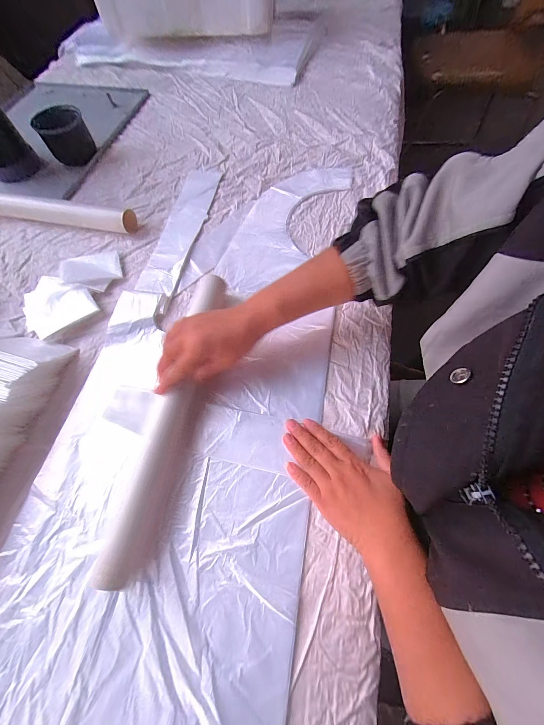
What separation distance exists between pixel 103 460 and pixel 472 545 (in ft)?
1.178

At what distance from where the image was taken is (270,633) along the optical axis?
0.255 metres

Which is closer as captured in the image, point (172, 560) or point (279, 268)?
point (172, 560)

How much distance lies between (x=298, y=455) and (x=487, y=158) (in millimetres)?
320

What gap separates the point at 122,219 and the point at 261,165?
289mm

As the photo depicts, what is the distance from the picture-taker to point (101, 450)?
0.335m

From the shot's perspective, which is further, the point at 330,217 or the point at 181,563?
the point at 330,217

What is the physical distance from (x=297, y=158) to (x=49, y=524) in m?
0.691

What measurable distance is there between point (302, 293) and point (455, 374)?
18.4 cm

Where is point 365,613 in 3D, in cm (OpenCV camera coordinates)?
(8.8, 23.7, 26.8)

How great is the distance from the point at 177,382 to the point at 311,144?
0.559 m

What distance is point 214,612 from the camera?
0.266m

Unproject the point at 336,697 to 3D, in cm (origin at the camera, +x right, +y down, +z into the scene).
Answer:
(5.5, 28.7, 24.2)

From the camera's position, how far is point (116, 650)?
257mm

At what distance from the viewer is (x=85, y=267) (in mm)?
446

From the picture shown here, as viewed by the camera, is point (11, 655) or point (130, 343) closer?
point (11, 655)

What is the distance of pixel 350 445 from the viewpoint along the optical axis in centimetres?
31.9

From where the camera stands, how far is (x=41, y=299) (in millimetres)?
419

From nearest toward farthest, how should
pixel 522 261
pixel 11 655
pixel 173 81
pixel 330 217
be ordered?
pixel 522 261 → pixel 11 655 → pixel 330 217 → pixel 173 81

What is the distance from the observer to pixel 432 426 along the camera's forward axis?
0.543 feet

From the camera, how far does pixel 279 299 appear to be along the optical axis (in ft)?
1.038

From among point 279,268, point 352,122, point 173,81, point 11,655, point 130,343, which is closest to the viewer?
point 11,655

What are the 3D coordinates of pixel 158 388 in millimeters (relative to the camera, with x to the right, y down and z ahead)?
(-128, 29, 319)
